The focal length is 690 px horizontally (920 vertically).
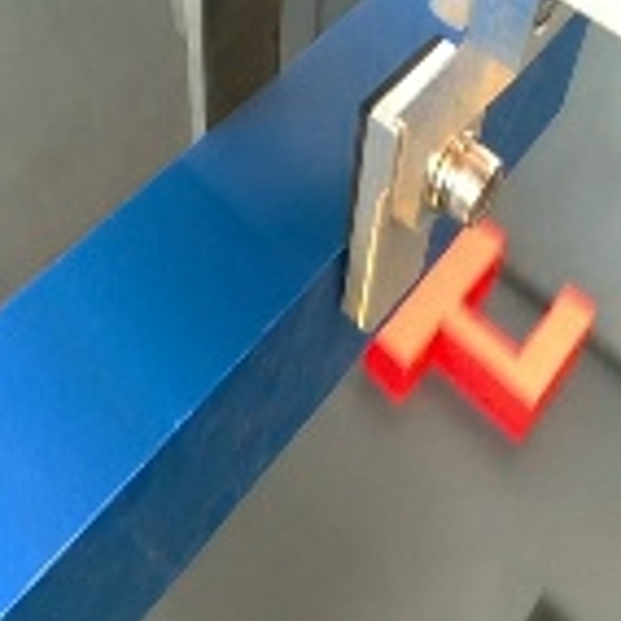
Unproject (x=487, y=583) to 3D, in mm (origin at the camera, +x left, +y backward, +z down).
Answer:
(-93, -364, 109)

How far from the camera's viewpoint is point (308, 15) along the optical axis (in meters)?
0.527

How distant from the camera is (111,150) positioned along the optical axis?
43.0 centimetres

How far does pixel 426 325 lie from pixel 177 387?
0.299m

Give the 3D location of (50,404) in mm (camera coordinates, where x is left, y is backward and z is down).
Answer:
(47, -120, 13)

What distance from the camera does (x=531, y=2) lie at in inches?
4.19

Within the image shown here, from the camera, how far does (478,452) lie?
1.322 ft

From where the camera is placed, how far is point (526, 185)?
459 mm

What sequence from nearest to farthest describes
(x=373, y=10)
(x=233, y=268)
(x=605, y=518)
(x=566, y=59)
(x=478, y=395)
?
(x=233, y=268), (x=373, y=10), (x=566, y=59), (x=605, y=518), (x=478, y=395)

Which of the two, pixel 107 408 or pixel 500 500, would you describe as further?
pixel 500 500

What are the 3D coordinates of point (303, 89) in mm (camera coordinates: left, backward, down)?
(2, -169, -40)

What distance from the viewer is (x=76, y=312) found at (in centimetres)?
13.0

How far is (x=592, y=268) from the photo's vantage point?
0.440 metres

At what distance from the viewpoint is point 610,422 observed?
41.8 cm

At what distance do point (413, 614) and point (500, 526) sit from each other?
0.211 feet

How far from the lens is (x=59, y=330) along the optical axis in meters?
0.128

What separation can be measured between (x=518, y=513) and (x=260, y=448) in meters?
0.270

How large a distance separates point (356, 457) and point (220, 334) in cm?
27.7

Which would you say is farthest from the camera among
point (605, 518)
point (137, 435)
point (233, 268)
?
point (605, 518)

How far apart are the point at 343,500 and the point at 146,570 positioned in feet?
0.846

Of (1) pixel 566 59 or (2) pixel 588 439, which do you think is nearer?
(1) pixel 566 59

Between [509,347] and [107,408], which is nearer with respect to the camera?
[107,408]

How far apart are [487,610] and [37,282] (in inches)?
11.56
